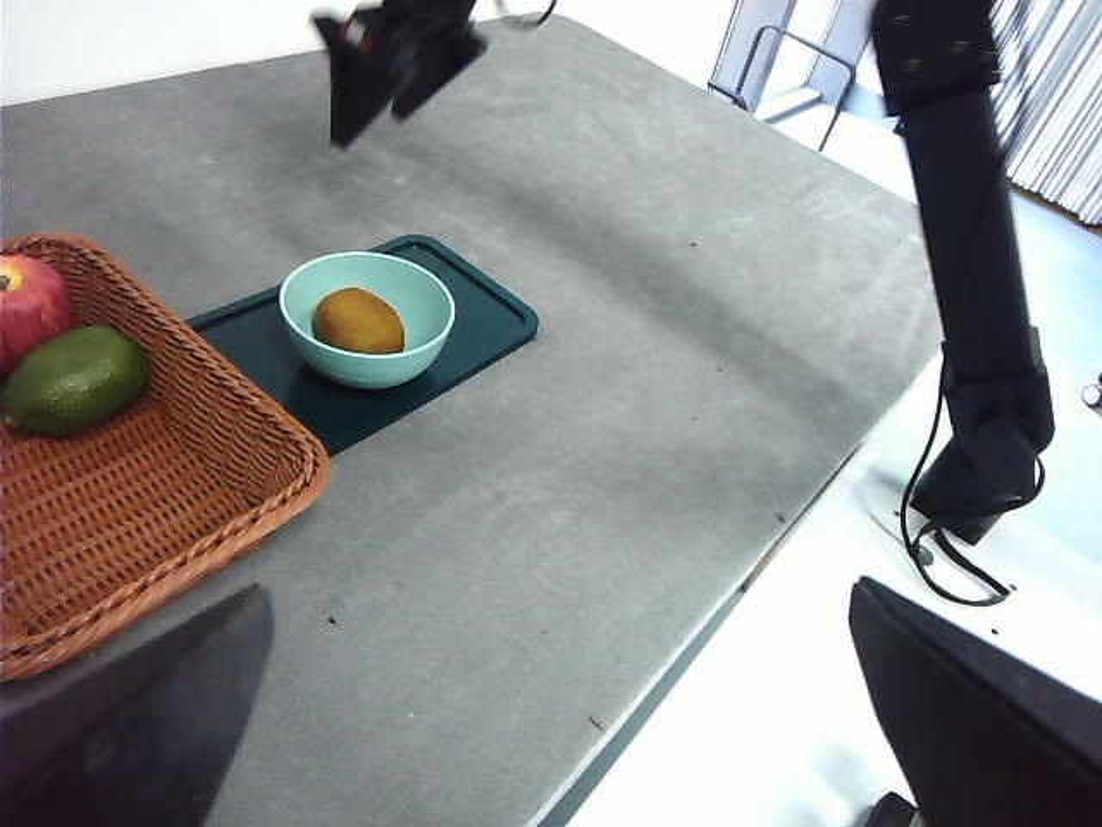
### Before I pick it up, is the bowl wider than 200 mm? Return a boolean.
false

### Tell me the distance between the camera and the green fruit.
454 mm

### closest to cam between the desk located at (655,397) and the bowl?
the bowl

